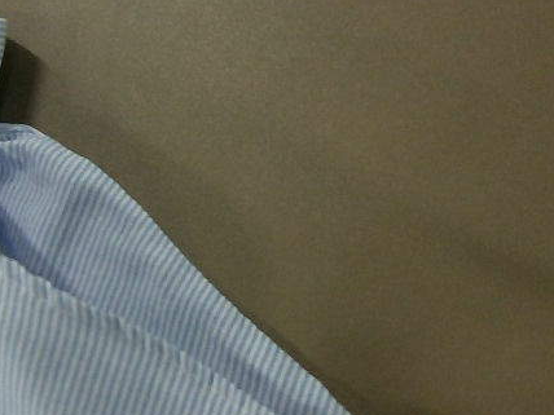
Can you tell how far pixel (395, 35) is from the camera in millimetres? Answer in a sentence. It's roughly 191 mm from the lens.
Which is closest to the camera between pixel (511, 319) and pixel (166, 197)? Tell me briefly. Pixel (511, 319), I think.
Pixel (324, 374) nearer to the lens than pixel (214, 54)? yes
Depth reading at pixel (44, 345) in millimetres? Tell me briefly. Depth: 182 mm.
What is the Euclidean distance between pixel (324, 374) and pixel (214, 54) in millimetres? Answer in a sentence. It's about 111 mm.
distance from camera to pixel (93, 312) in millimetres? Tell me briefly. 184 mm from the camera.
